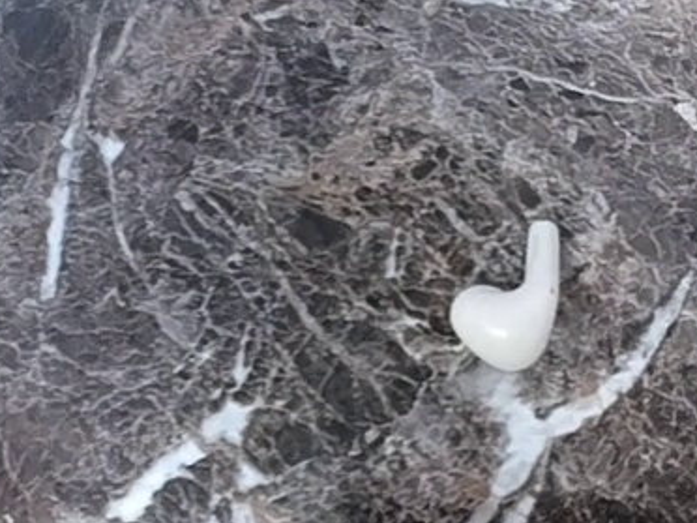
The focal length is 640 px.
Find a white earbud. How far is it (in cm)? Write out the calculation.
Position in the image: (503, 327)
Opposite edges: (472, 351), (559, 269)
Span in pixels = √((559 - 472)² + (351 - 269)²) = 120 px
Real span ≈ 2.2 cm
Distance from the camera = focal length · real span / span in pixels = 640 · 2.2 / 120 = 11.7 cm
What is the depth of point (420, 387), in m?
0.120
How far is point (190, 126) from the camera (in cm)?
14.9
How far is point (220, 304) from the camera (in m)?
0.130
